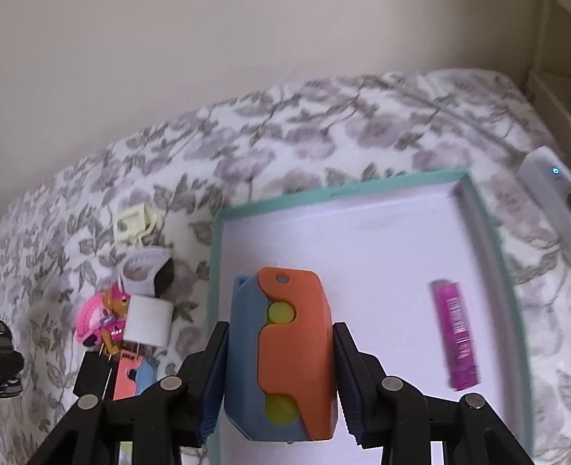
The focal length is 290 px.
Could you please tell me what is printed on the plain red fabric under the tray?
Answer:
The fabric is actually white with grey flowers.
distance from camera to the spot at pixel (176,321) (centimetres)? No need to be exact. Reply in plain English.
Answer:
I'd estimate 25 cm.
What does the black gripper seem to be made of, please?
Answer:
Plastic, it seems.
Please determine how far apart the orange-and-blue block at (283,354) and the spot at pixel (191,67) are. I need it in centimetres. No need to be exact. Reply in plain English.
Answer:
~42 cm
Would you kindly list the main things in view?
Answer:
A tray, a gripper, a colourful rounded block, a pink-purple item, a pile of small objects and patterned fabric.
Which is the closer of the two, the orange-and-blue block at (283,354) or the teal-rimmed tray at (218,298)? Reply in plain English.
Answer:
Looks like the orange-and-blue block.
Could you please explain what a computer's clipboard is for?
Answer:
It temporarily holds copied or cut content so that it can be pasted elsewhere.
